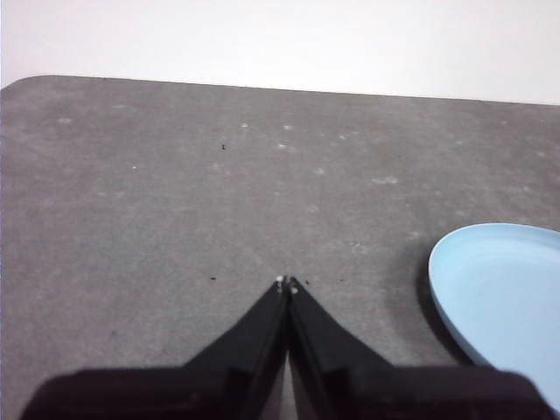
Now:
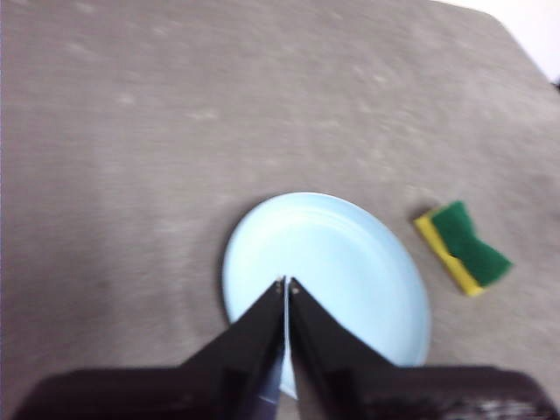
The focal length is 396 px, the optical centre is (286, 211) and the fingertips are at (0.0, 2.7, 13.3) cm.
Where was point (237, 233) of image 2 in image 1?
[433, 257]
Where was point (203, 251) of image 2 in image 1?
[401, 272]
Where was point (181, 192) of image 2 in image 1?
[373, 227]
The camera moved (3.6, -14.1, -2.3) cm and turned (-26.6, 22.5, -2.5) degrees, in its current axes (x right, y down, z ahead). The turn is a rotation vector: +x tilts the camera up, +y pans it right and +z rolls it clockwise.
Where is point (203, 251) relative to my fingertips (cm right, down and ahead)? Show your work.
In image 1: (401, 272)
Lens distortion: small
Without the rotation = (401, 272) rotated by (26.6, -22.5, 2.5) degrees = (242, 84)
Disparity in y = 84 − 251 = -167 px
Pixels from centre = 84 − 211 = -127 px
Depth = (focal length × move down − pixels from centre × move ahead) ÷ disparity = (396 × (-14.1) − (-127) × (-2.3)) ÷ (-167) = (-5583.6 − 292.1) ÷ (-167) = -5875.7 ÷ (-167) = 35.2 cm
Right of the camera = (x − centre x) × depth ÷ focal length = (203 − 286) × 35.2 ÷ 396 = -7.4 cm
Down from the camera = (y − centre y) × depth ÷ focal length = (251 − 211) × 35.2 ÷ 396 = 3.6 cm
Offset = (right, down, depth) − fingertips = (-7.4, 3.6, 35.2) − (0.0, 2.7, 13.3) = (-7.4, 0.9, 21.9) cm
Between the fingers? no
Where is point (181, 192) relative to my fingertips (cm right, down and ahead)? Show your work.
In image 1: (373, 227)
Lens distortion: small
Without the rotation = (373, 227) rotated by (26.6, -22.5, 2.5) degrees = (217, 31)
Disparity in y = 31 − 192 = -161 px
Pixels from centre = 31 − 211 = -180 px
Depth = (focal length × move down − pixels from centre × move ahead) ÷ disparity = (396 × (-14.1) − (-180) × (-2.3)) ÷ (-161) = (-5583.6 − 414) ÷ (-161) = -5997.6 ÷ (-161) = 37.3 cm
Right of the camera = (x − centre x) × depth ÷ focal length = (181 − 286) × 37.3 ÷ 396 = -9.9 cm
Down from the camera = (y − centre y) × depth ÷ focal length = (192 − 211) × 37.3 ÷ 396 = -1.8 cm
Offset = (right, down, depth) − fingertips = (-9.9, -1.8, 37.3) − (0.0, 2.7, 13.3) = (-9.9, -4.5, 24.0) cm
Between the fingers? no
